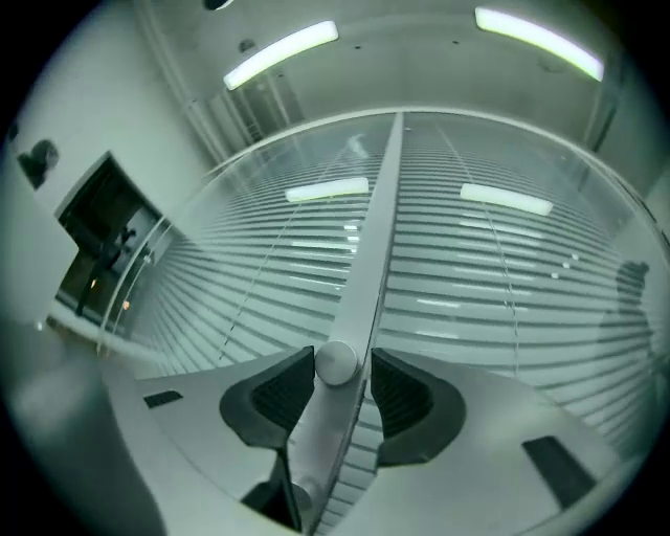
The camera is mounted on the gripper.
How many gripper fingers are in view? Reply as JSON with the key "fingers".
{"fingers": 2}
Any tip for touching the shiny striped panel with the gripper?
Light contact, avoid scratching it.
Determine whether the point at column 338, row 362 is positioned at a distance of less than 13 cm from the camera. Write 1 for yes and 0 for no.
1
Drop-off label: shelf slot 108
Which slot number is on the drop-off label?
The drop-off label says slot 108.
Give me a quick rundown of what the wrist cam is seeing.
A gripper with two dark fingers is pointed at a large glossy, reflective surface with dark parallel stripes and a pale bar running down the middle. There's a dark opening in the wall on the left, and the whole view has a greenish fisheye look.
